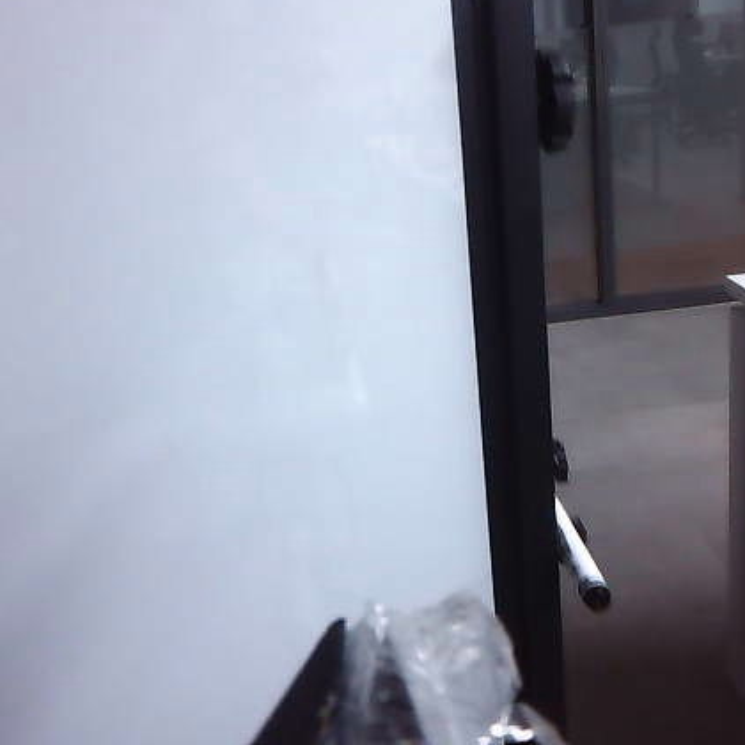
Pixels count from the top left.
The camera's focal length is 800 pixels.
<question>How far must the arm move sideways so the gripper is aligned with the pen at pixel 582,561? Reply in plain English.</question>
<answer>Measured sideways from the fingers, the position of the pen at pixel 582,561 is 8.6 cm to the right.</answer>
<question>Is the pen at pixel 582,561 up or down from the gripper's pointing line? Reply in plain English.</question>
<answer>In the end effector's frame, the vertical direction toward the pen at pixel 582,561 is down.</answer>
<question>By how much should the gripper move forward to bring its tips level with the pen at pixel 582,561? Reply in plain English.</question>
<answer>Measured along the approach axis, the fingertips are short of the pen at pixel 582,561 by 24.9 cm.</answer>
